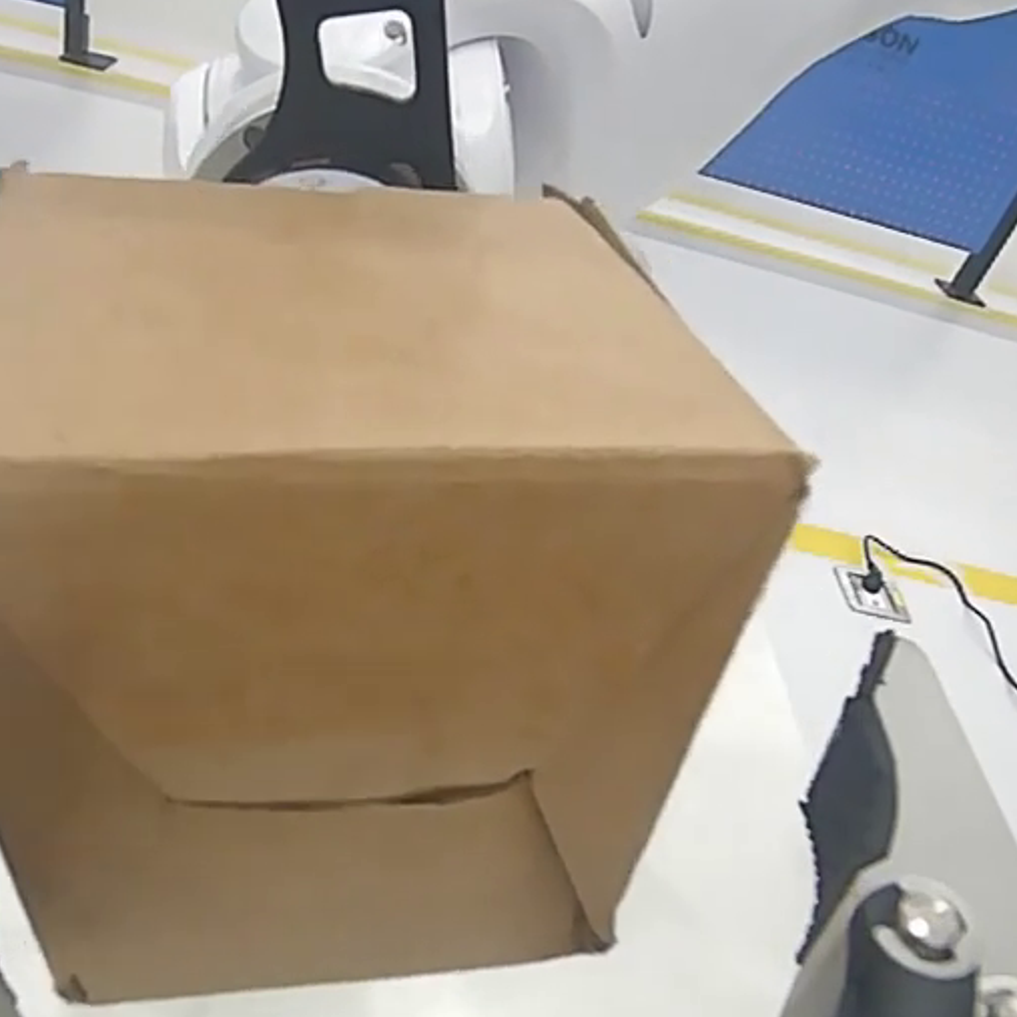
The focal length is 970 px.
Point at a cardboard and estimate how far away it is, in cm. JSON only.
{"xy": [340, 554], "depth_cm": 8.8}
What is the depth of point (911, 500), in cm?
203.8
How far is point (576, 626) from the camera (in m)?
0.099
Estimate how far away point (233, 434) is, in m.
0.083
